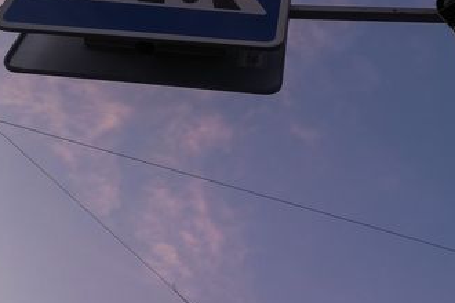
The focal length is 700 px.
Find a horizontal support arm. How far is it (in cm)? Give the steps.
Position in the image: (364, 14)
Edge pixels: (290, 11), (440, 15)
Size in pixels = sqrt((440 - 290)^2 + (15 - 11)^2) = 150 px
Real size ≈ 40.4 cm
Distance from the camera = focal length * real size / size in pixels = 700 * 40.4 / 150 = 188.5 cm
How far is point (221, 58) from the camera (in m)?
1.683
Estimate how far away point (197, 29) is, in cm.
157.4
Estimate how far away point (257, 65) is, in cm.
169.0
